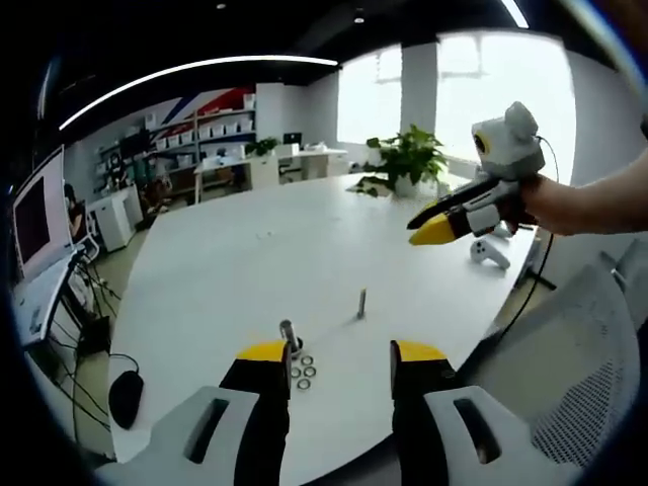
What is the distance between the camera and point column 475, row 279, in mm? 444
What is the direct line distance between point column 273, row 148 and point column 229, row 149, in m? 2.156
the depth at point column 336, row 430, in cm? 18.9
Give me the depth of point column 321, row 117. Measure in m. 4.299
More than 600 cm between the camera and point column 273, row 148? No
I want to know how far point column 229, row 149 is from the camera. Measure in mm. 4239
